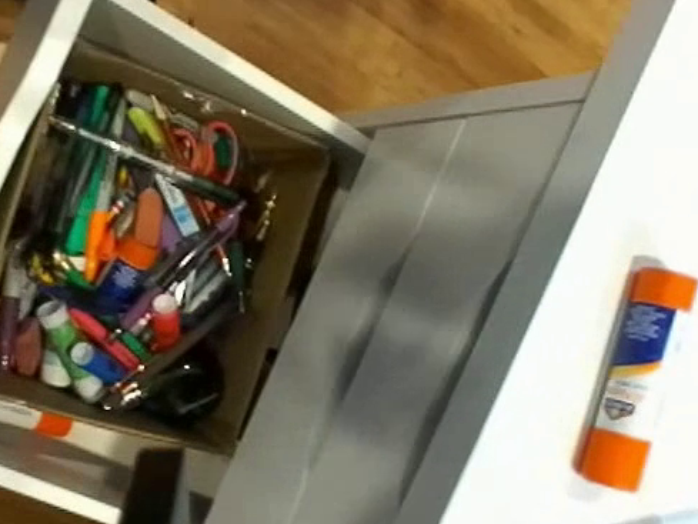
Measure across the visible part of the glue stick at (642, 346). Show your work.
Actual size ≈ 10.9 cm
Edges: (603, 485), (665, 268)
Size in pixels = √((665 - 603)² + (485 - 268)²) = 226 px
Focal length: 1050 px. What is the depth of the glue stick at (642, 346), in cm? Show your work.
Distance from the camera = focal length × actual size / size in pixels = 1050 × 10.9 / 226 = 50.6 cm
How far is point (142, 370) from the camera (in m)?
0.76
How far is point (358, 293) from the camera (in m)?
0.69
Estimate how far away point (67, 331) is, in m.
0.74
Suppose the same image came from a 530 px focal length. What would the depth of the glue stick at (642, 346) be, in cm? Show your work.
Distance from the camera = focal length × actual size / size in pixels = 530 × 10.9 / 226 = 25.6 cm
